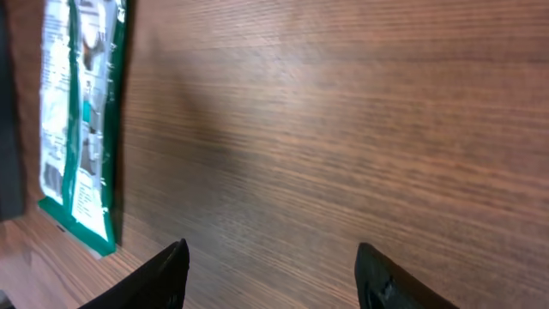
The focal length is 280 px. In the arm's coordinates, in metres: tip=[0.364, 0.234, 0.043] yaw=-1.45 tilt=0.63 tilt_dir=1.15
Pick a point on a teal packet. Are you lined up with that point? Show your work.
Teal packet: at (84, 22)
Where the gripper would land if lowered vertically: (329, 212)
Error right in the image ≈ -0.217 m
Error up in the image ≈ 0.127 m
Image right, in the arm's axes = (cos(yaw), sin(yaw)) = (cos(-1.45), sin(-1.45)) = (0.121, -0.993)
Image up, in the arm's axes = (-sin(yaw), cos(yaw)) = (0.993, 0.121)
Move = error right × image right + error up × image up = -0.217 × (0.121, -0.993) + 0.127 × (0.993, 0.121) = (0.100, 0.231) m
New position = tip + move = (0.364, 0.234) + (0.100, 0.231) = (0.464, 0.465) m
Distance to move = √(0.100² + 0.231²) = 0.252 m
Lined up (within 0.02 m)? 0.252 ≥ 0.02, so no
